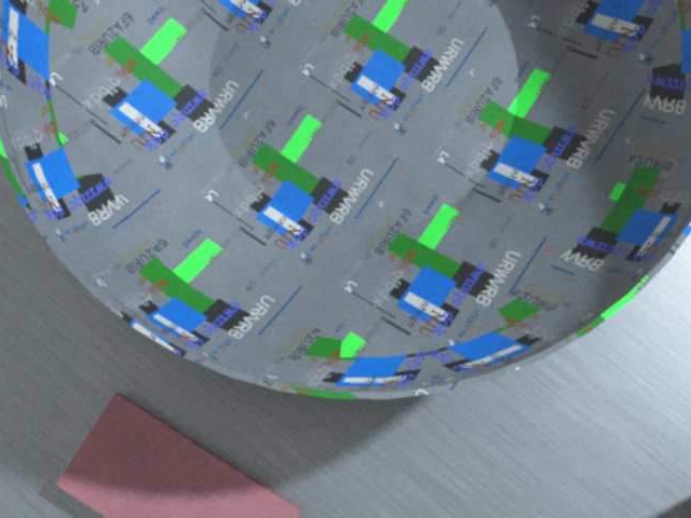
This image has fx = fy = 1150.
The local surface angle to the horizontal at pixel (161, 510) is 0 degrees.
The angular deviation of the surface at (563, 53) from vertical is 55 degrees.
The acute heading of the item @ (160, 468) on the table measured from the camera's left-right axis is 32 degrees.
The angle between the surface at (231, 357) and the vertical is 23 degrees.
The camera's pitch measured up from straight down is 9 degrees.
